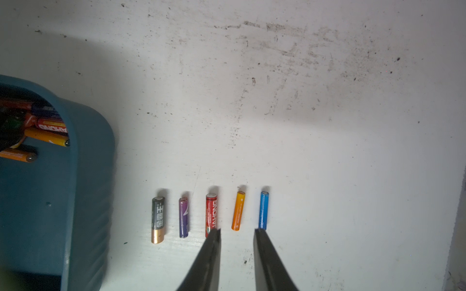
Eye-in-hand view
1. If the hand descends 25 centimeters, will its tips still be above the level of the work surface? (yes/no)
No.
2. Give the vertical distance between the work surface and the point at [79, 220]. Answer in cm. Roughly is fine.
6
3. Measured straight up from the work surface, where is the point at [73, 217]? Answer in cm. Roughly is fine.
7
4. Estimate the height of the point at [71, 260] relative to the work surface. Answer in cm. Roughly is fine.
7
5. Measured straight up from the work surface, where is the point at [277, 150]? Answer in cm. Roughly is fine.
0
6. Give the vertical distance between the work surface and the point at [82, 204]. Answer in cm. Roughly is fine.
6
